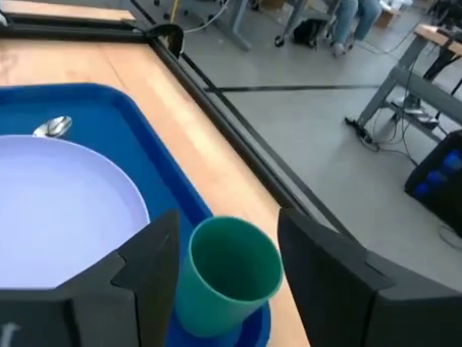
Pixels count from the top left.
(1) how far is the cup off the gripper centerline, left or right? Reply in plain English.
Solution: I need to move sideways to line up with the cup, and the move is 2.2cm right.
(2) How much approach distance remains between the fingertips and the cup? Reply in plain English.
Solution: Only counting the approach direction, the cup is forward of the fingertip plane by 15.6cm.
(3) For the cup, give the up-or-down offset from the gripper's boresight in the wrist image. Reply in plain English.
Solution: The TCP, moving up or down in the tool frame to center on the cup, needs to go 14.0cm down.
